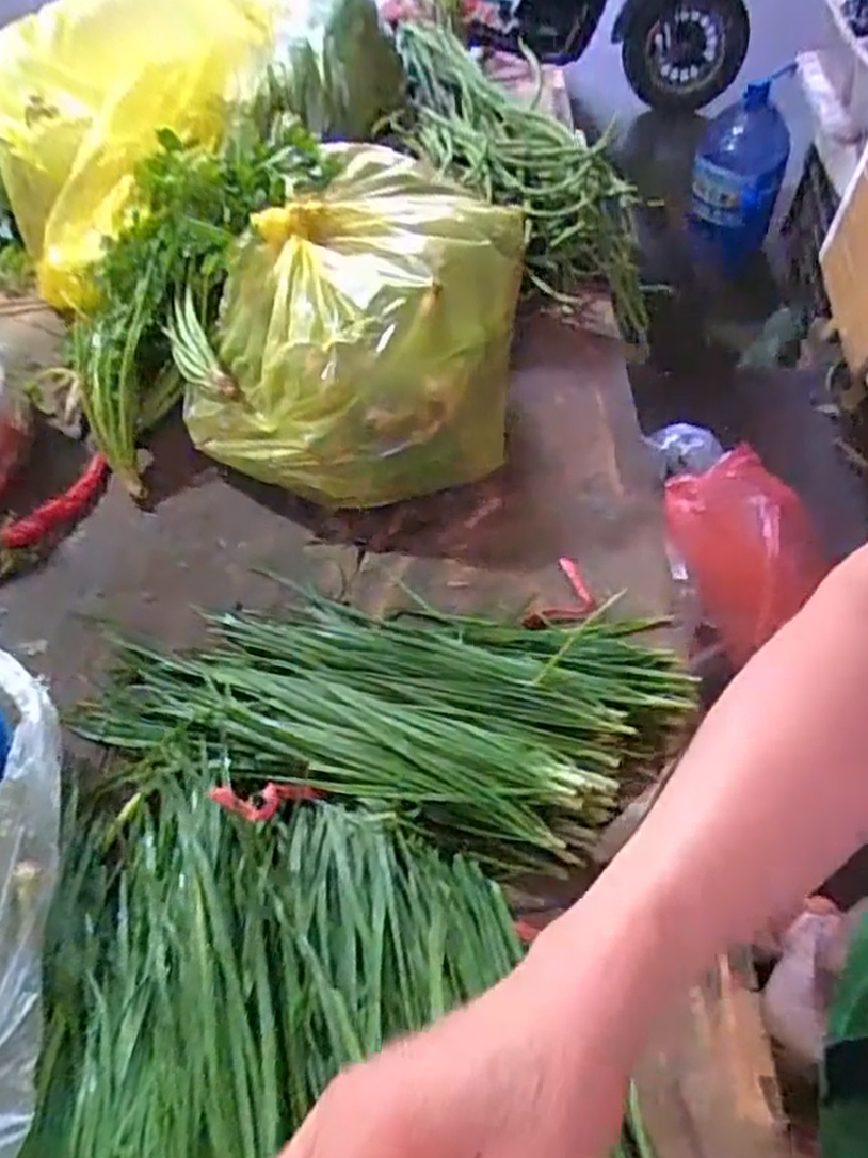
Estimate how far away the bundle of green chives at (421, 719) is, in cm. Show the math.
Edge pixels: (73, 711), (671, 746)
Real size ≈ 35.9 cm
Size in pixels = √((671 − 73)² + (746 − 711)²) = 599 px
Focal length ≈ 840 px
Depth = focal length × real size ÷ size in pixels = 840 × 35.9 ÷ 599 = 50.3 cm
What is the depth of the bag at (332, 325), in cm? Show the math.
Edge pixels: (352, 144), (352, 509)
Real size ≈ 28.2 cm
Size in pixels = 509 − 144 = 365 px
Depth = focal length × real size ÷ size in pixels = 840 × 28.2 ÷ 365 = 64.9 cm
